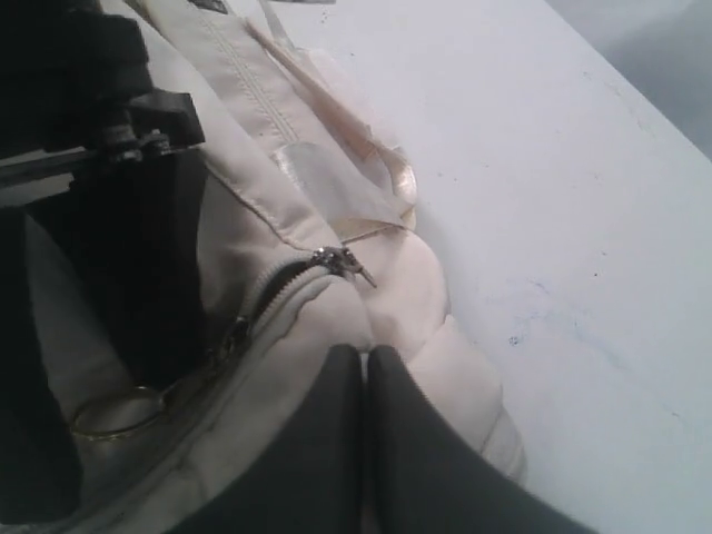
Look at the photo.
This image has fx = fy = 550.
- Which of the white table seen at <580, 223> and the spot at pixel <636, 110> is at the front, depth-wise?
- the white table seen at <580, 223>
- how far away is the spot at pixel <631, 481> from the camera in this shot
- 36.1 centimeters
- Please estimate how far the white table seen at <580, 223> lies from the spot at pixel <636, 110>.
- 17.1 centimeters
- distance from camera to the spot at pixel <605, 466>?
- 36.1 centimeters
- Can you tell how far the spot at pixel <562, 238> is from the camera?
- 44.4 centimeters
- Could you estimate how far the spot at pixel <347, 353> is from the camera?
- 11.3 centimeters
- Camera-to-spot at pixel <431, 181> range?
- 43.9 centimeters
- Give me the depth of the spot at pixel <531, 307>.
- 40.5 centimeters
